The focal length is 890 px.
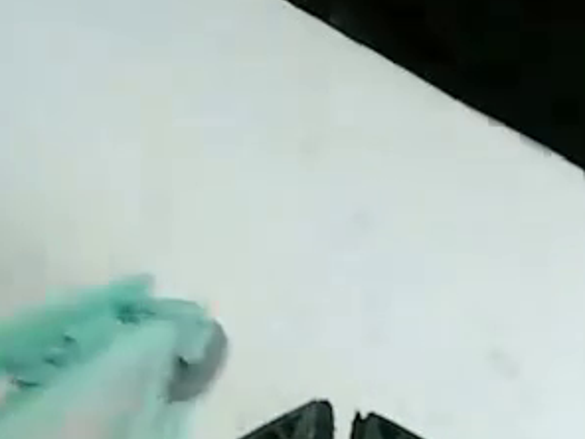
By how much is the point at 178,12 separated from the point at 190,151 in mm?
98

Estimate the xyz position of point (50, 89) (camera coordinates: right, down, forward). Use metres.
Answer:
(-0.122, -0.065, 0.475)

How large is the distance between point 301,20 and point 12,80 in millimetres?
165

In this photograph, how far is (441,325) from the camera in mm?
433

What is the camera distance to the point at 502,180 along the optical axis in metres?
0.49

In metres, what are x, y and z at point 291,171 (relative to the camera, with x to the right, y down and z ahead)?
(0.000, -0.025, 0.472)

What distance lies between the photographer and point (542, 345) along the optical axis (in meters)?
0.44

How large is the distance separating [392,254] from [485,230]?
0.06 meters

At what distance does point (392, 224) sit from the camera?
1.521ft

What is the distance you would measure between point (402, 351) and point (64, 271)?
0.526ft

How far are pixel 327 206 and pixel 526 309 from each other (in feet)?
0.38

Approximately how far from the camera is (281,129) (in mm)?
487

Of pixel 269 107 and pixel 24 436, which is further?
pixel 269 107

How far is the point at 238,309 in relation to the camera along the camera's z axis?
42.0 cm

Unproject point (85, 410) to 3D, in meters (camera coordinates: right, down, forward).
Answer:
(-0.086, 0.080, 0.380)

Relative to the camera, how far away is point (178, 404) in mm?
388

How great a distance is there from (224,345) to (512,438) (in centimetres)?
14.2

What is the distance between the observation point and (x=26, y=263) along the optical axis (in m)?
0.42

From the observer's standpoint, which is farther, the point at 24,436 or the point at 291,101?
the point at 291,101

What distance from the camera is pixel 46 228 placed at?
42.8 centimetres
